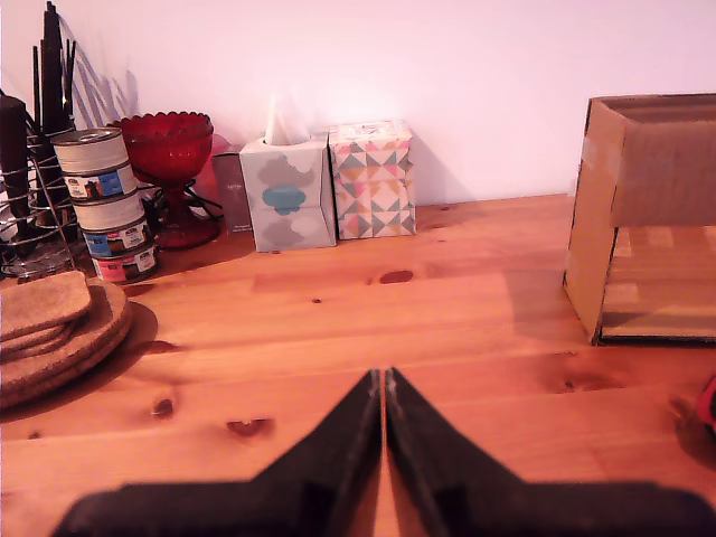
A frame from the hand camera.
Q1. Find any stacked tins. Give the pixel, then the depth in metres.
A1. (106,201), 0.52 m

